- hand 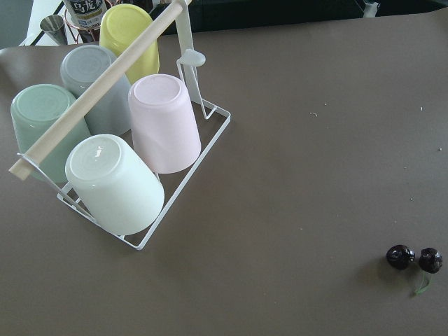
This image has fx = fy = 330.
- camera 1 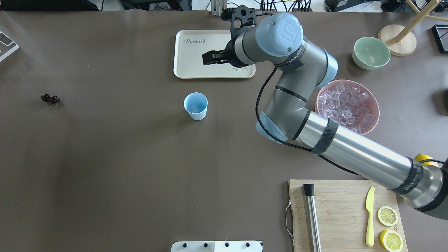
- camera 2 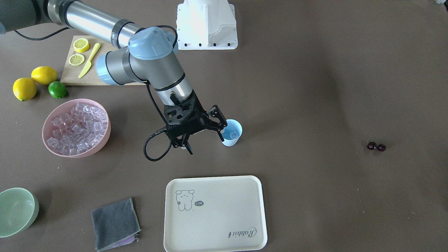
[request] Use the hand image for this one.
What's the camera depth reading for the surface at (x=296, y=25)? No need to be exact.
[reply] It's about 573 millimetres away.
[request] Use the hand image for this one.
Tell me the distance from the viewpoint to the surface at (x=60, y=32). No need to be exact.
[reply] The surface at (x=60, y=32) sits about 569 millimetres away.
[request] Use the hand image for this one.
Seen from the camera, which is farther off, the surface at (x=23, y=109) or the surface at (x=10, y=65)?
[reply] The surface at (x=10, y=65), it's more distant.
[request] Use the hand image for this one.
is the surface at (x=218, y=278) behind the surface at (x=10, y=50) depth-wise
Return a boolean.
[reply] false
